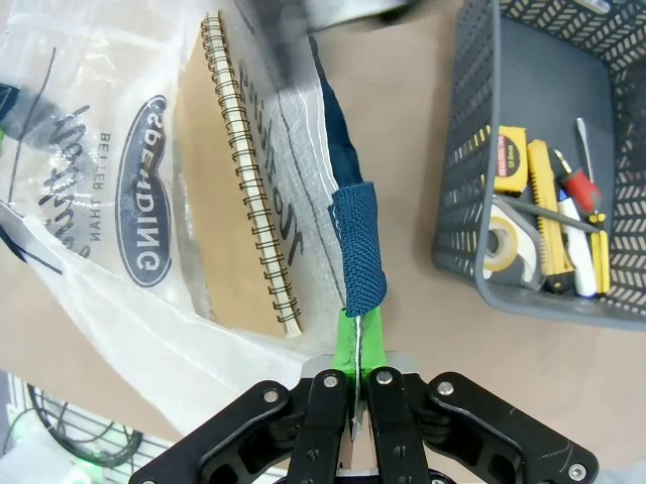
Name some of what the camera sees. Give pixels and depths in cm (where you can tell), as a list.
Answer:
- tape roll [500, 248]: 32.1 cm
- spiral notebook [237, 202]
- red-handled screwdriver [585, 186]: 30.3 cm

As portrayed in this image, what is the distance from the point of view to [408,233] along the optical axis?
1.061 ft

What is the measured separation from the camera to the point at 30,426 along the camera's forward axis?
47.0 cm

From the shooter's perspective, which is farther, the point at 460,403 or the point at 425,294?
the point at 425,294

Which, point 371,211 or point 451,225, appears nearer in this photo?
point 371,211

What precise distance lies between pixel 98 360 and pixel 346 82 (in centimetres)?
38.5

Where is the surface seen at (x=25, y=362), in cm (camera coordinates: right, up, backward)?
(-37.0, -14.1, -33.1)

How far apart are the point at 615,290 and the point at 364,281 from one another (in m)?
0.341

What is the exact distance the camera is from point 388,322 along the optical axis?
1.064 feet

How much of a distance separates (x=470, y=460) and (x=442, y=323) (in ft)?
0.809

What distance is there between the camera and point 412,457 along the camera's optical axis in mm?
71

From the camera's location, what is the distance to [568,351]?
325 mm

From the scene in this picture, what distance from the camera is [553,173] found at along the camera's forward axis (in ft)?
1.034

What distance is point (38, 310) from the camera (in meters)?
0.329

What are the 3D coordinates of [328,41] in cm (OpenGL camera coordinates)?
(0.5, 20.6, -32.4)

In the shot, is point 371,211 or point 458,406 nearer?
point 458,406

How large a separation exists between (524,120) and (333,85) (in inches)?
7.79

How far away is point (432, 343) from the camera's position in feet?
1.066
